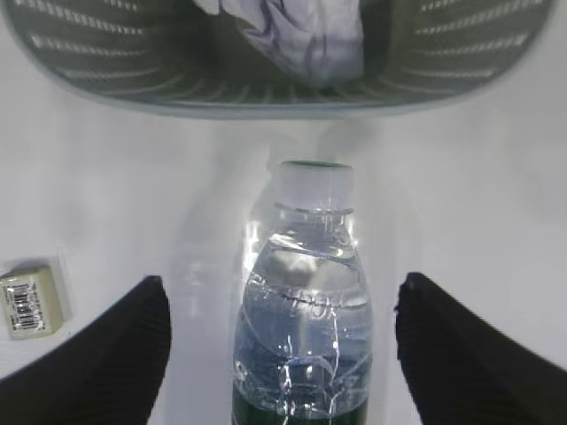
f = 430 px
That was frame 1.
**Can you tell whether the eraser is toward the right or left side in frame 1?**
Left

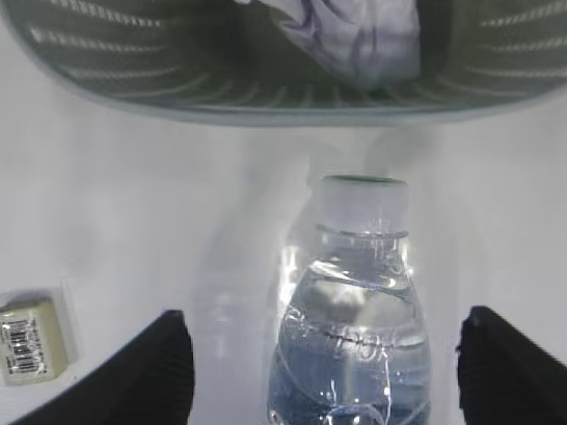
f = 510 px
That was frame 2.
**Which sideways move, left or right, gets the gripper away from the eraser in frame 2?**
Right

